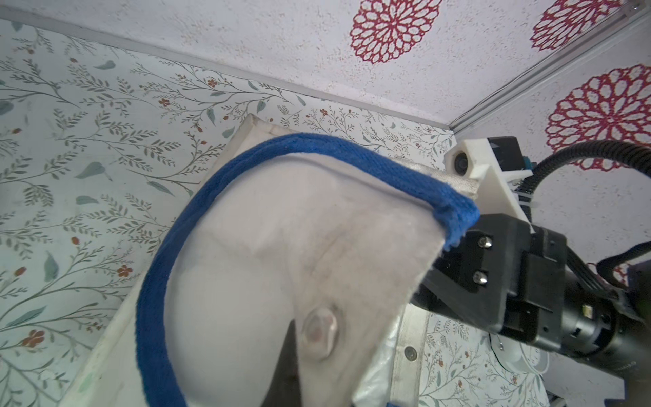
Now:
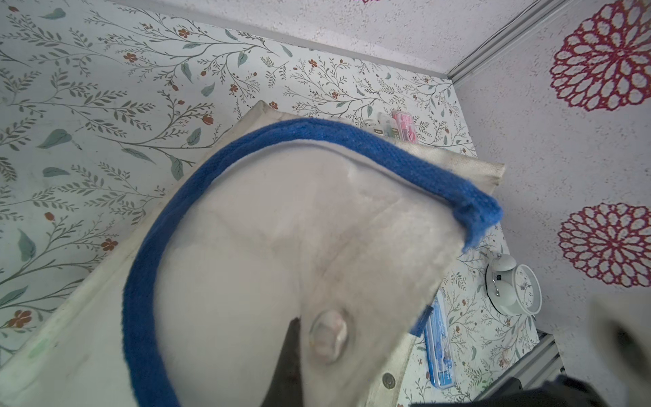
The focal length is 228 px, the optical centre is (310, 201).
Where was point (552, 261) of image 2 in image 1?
hidden
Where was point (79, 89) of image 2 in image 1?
[118, 127]
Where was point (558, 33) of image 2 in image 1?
[551, 97]
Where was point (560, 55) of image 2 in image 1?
[553, 117]
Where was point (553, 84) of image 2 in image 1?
[549, 143]
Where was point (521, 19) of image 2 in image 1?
[515, 83]
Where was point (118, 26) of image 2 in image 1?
[157, 76]
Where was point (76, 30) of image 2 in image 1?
[121, 78]
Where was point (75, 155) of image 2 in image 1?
[106, 186]
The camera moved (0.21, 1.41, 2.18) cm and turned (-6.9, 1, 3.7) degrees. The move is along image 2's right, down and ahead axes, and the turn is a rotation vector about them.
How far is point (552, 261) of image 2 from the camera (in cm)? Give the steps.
Match in image 1: hidden, so can't triangulate
Depth by eye ≈ 59.3 cm
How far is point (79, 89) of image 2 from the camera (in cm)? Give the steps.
Match in image 1: (118, 127)
Lens distortion: small
Without the rotation = (118, 127) rotated by (6.9, -1, -3.7) degrees = (97, 108)
Parallax in y = 108 − 89 = 19 px
Pixels from centre = 108 − 201 = -93 px
Depth = (focal length × move down − pixels from centre × move ahead) / parallax = (228 × 1.41 − (-93) × 2.18) / 19 = (321.48 − (-202.74)) / 19 = 524.22 / 19 = 27.6 cm
